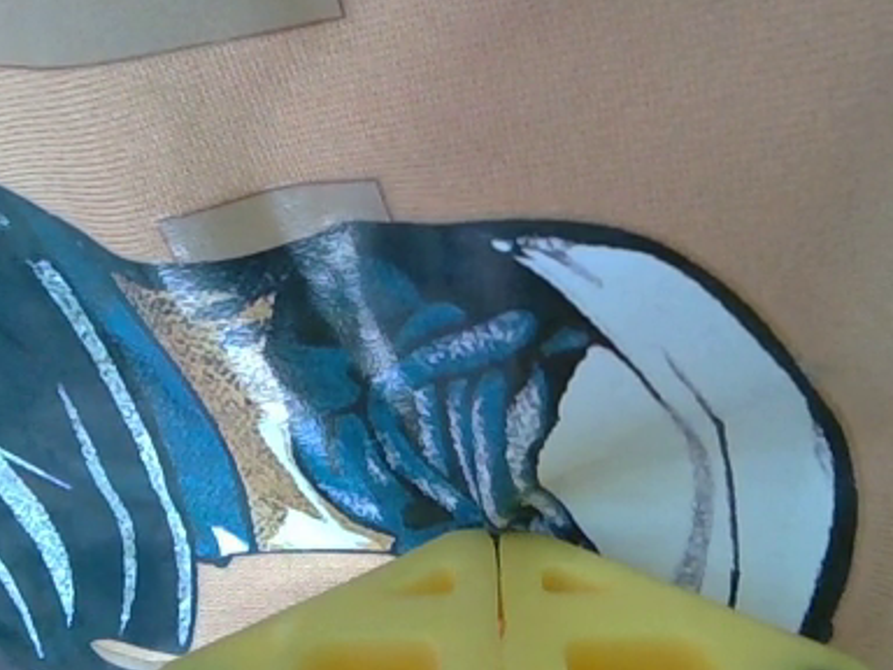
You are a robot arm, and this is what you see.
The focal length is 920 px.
Query: Which direction, right or left, takes the gripper farther from the tan cloth at (856, 10)?
Result: left
Query: Is the tan t-shirt at (754, 40) more than 14 centimeters distant from the gripper fingertips along a straight line? Answer yes or no.
Result: No
